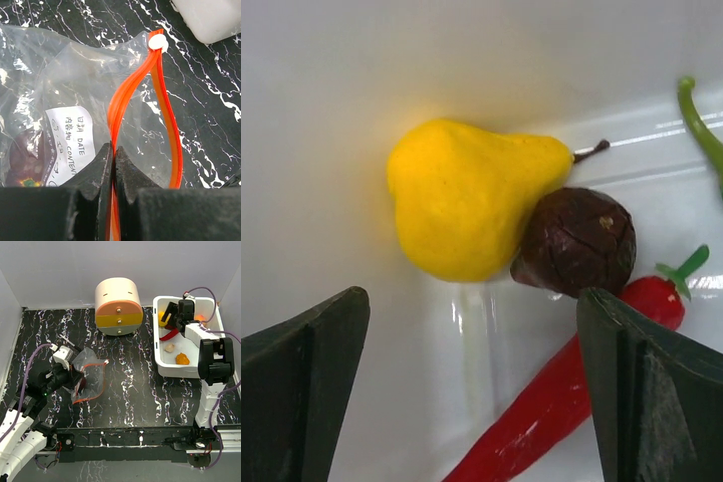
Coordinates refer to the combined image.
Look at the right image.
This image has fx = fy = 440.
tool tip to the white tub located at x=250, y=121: 9.3 cm
